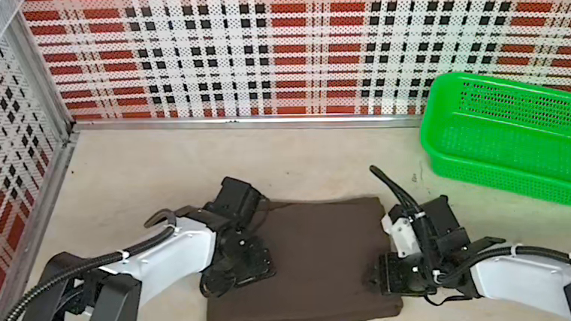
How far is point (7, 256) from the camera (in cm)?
106.5
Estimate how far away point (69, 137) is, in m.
1.27
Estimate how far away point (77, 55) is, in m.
1.16
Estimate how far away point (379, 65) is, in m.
1.20
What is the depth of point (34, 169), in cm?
118.3
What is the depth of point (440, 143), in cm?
120.5
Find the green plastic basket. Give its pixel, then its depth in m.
(546, 142), 1.195 m
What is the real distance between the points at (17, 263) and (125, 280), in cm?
70.0
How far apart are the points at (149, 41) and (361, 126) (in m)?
0.51
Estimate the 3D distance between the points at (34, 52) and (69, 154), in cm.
22.3
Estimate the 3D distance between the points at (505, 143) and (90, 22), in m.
0.90
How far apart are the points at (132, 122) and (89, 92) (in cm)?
12.5
